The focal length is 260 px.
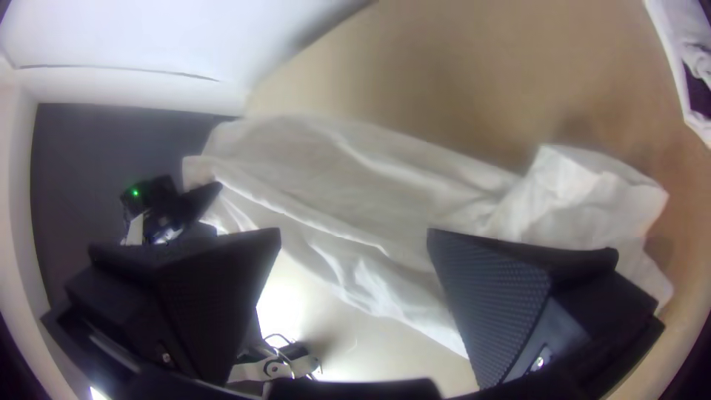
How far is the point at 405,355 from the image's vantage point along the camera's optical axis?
283 mm

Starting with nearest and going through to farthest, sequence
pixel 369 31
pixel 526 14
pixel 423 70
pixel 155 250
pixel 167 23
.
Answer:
pixel 155 250 → pixel 526 14 → pixel 423 70 → pixel 369 31 → pixel 167 23

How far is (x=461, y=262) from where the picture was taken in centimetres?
7.6

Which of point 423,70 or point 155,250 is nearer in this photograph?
point 155,250

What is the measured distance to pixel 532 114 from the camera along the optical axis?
196mm

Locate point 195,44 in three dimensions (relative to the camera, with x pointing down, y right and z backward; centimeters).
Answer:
(-43.0, -54.9, -66.0)

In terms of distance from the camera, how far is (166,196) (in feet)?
1.044

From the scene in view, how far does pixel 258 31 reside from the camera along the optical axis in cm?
66.7

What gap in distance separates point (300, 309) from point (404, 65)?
490mm

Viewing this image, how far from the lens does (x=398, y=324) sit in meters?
0.294

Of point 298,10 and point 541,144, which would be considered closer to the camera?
point 541,144

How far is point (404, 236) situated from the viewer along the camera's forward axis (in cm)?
23.2

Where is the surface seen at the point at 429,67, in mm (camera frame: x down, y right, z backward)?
(-122, 88, -278)

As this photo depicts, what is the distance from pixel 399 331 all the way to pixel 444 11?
422 millimetres

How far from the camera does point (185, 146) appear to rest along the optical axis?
1329mm

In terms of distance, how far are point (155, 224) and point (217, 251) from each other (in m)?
0.379

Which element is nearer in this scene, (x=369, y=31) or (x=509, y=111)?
(x=509, y=111)

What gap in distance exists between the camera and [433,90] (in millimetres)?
276

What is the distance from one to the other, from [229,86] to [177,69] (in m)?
0.296

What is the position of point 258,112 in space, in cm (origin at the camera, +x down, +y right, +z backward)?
(-14.9, -25.7, -62.0)

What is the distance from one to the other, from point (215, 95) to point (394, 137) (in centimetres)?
123.4

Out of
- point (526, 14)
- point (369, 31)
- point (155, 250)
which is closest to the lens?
point (155, 250)

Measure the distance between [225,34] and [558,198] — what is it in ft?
2.916
